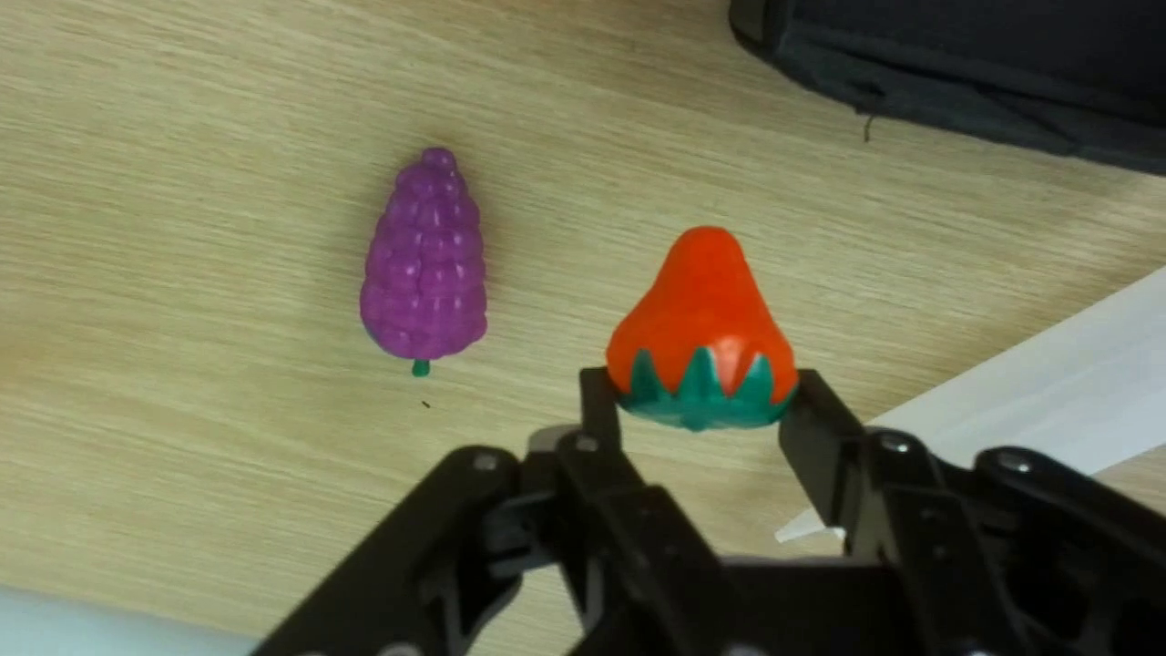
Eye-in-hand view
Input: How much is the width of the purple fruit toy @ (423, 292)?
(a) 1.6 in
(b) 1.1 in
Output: a
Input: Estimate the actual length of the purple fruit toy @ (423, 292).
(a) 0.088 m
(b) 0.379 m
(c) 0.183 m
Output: a
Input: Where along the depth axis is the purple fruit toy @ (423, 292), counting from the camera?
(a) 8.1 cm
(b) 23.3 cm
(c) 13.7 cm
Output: b
